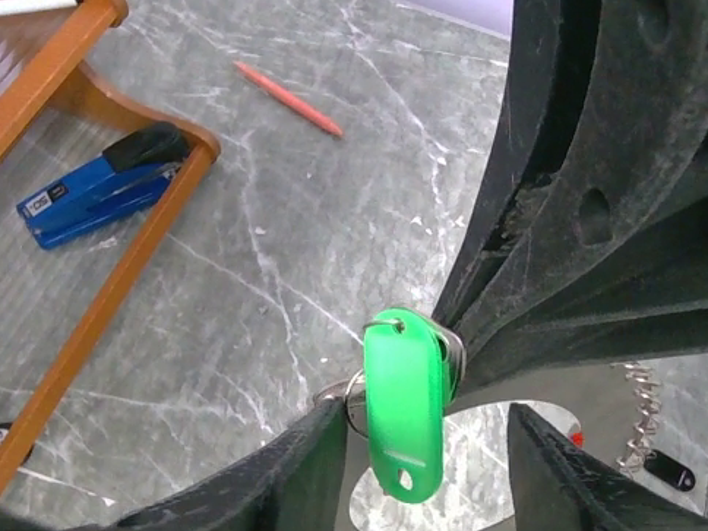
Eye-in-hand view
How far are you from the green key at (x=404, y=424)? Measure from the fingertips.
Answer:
about 1.5 centimeters
